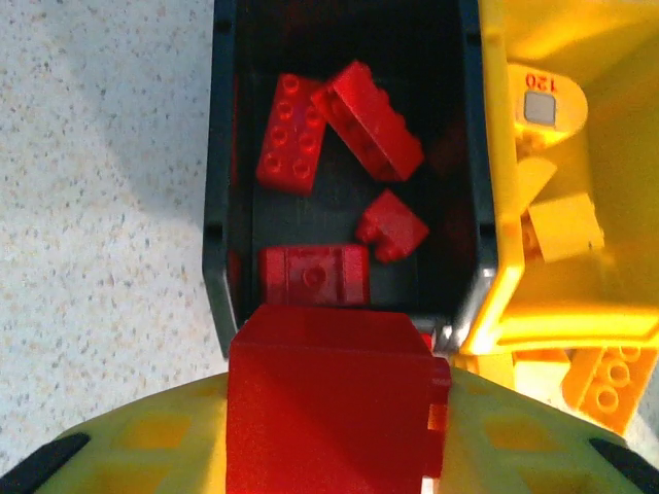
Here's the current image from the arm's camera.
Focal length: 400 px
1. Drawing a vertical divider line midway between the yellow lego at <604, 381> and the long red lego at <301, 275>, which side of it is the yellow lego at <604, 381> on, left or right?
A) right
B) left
A
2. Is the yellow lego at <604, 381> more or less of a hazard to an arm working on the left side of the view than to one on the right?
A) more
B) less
B
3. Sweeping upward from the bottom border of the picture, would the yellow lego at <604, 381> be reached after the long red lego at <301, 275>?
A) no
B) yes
A
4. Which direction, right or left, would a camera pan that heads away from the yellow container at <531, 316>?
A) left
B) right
A
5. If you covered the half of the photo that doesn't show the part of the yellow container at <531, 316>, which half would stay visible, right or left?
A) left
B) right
B
